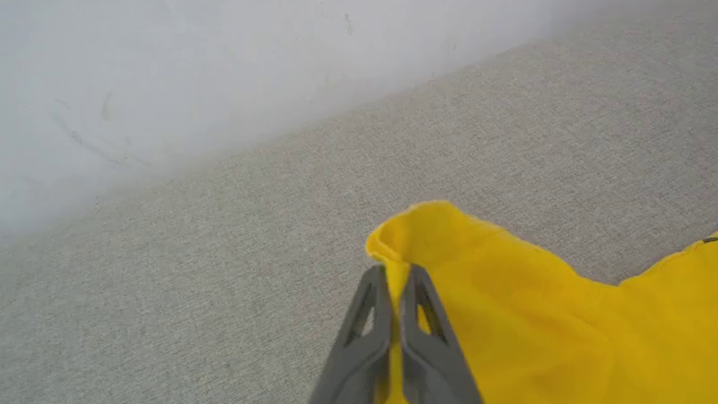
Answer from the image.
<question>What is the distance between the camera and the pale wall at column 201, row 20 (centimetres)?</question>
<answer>~38.6 cm</answer>
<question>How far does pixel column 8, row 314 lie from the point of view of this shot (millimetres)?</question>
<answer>~273 mm</answer>
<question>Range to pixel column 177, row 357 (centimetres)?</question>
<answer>~22.9 cm</answer>
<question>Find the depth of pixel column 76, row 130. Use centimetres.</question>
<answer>~42.2 cm</answer>
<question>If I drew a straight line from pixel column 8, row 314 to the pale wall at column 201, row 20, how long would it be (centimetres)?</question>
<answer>~25.6 cm</answer>
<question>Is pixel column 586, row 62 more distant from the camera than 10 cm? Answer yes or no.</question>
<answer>yes</answer>
